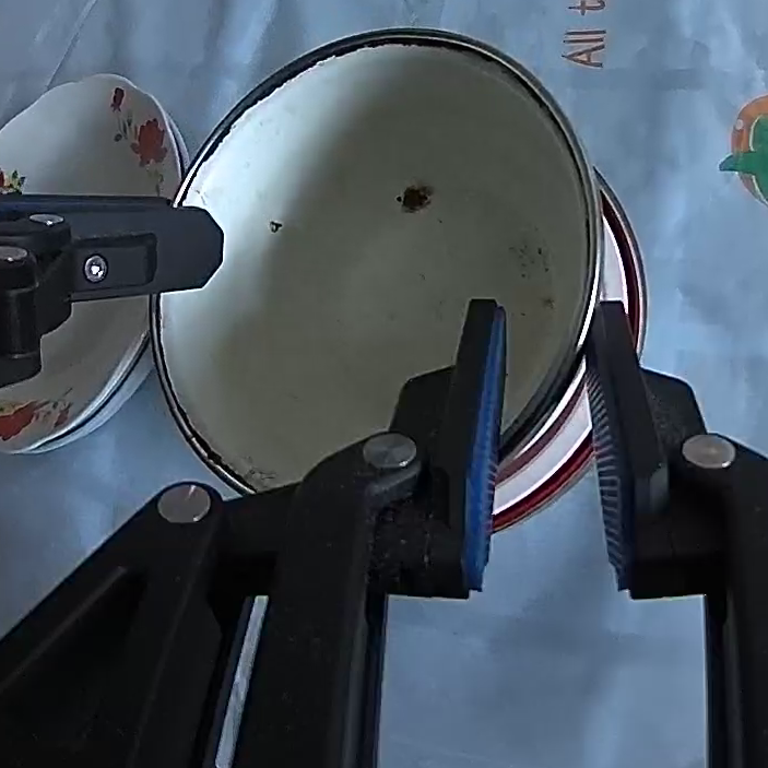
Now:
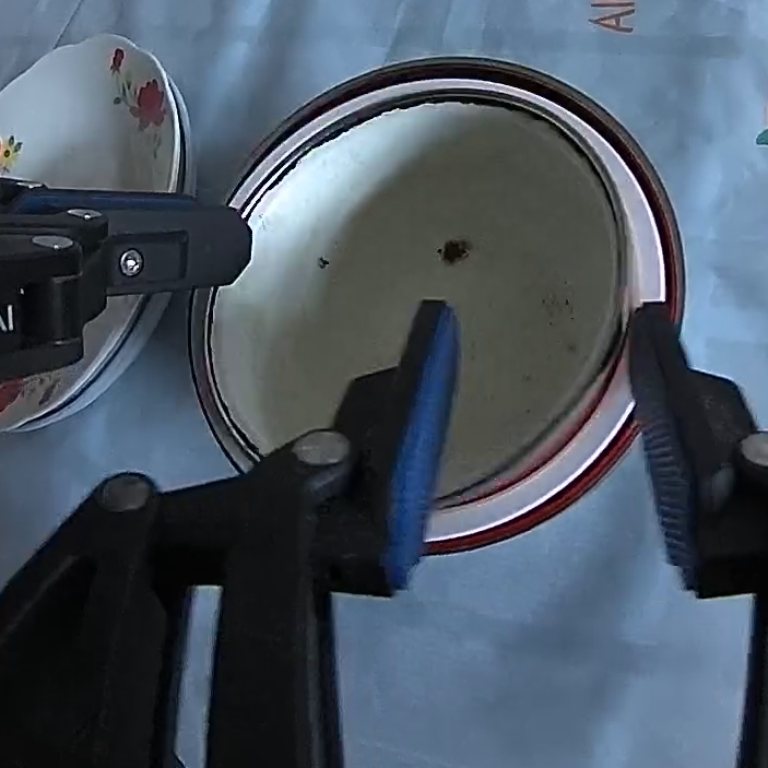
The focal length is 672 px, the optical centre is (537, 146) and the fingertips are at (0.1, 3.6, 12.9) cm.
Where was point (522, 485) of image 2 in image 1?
[506, 483]
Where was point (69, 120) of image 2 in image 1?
[72, 157]
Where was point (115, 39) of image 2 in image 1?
[114, 79]
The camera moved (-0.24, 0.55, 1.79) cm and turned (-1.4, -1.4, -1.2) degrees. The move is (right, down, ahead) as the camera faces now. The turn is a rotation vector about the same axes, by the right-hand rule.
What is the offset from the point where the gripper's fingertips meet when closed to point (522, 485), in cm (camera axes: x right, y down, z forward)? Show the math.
Match in image 1: (506, 483)
Lens distortion: too large to triangulate
Depth by eye ≈ 11.4 cm
Right of the camera ≈ -0.3 cm
Down from the camera ≈ 6.3 cm
Offset = (right, down, depth) − fingertips = (-0.3, 6.3, 11.4) − (0.1, 3.6, 12.9) = (-0.4, 2.7, -1.5) cm
Would closing now pinch that exact spot? no
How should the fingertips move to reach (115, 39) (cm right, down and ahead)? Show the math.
Match in image 1: (114, 79)
Lens distortion: large, but it has little effect on this depth
Corrected for the turn = (114, 79) rotated by (1.4, 1.4, 1.2) degrees = (137, 55)
Parallax in x = 137 − 115 = 22 px
Pixels from centre = 137 − 537 = -400 px
Depth = (focal length × move right − pixels from centre × move ahead) ÷ parallax = (672 × (-0.24) − (-400) × 1.79) ÷ 22 = (-161.28 − (-716)) ÷ 22 = 554.72 ÷ 22 = 25.2 cm
Right of the camera ≈ -18.7 cm
Down from the camera ≈ -4.7 cm
Offset = (right, down, depth) − fingertips = (-18.7, -4.7, 25.2) − (0.1, 3.6, 12.9) = (-18.8, -8.3, 12.3) cm
Would closing now pinch that exact spot? no
